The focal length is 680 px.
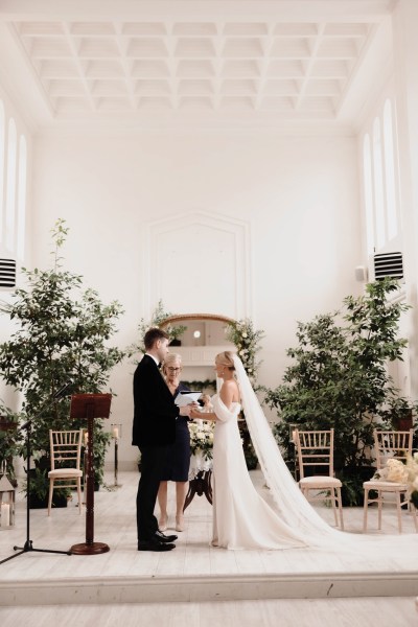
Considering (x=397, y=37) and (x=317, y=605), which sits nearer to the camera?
(x=317, y=605)

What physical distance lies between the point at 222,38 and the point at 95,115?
3.64m

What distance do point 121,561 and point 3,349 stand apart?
4.58m

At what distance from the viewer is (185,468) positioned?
7.05m

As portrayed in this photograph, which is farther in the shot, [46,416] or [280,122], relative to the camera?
[280,122]

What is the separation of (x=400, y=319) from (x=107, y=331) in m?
4.41

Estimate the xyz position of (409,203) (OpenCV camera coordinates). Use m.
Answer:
(2.71, -1.49, 9.19)

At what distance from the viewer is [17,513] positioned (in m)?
8.36

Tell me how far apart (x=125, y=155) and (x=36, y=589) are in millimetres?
10430

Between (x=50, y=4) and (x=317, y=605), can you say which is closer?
(x=317, y=605)

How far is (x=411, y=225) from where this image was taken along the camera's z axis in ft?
29.8

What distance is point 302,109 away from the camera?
13625 millimetres

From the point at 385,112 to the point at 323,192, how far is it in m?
2.28

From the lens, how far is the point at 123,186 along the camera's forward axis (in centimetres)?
1389

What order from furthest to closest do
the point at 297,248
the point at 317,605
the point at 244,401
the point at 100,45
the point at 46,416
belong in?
the point at 297,248 → the point at 100,45 → the point at 46,416 → the point at 244,401 → the point at 317,605

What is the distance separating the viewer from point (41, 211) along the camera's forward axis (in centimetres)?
1374

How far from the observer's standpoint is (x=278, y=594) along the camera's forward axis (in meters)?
5.05

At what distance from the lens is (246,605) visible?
4.90 metres

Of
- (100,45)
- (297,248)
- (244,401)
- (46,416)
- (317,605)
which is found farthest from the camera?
(297,248)

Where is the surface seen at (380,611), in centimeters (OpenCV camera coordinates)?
(120, 207, 472)

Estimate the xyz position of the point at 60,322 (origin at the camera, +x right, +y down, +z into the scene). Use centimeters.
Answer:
(-210, 13, 959)

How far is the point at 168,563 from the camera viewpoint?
555cm

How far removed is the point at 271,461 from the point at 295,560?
3.44 ft
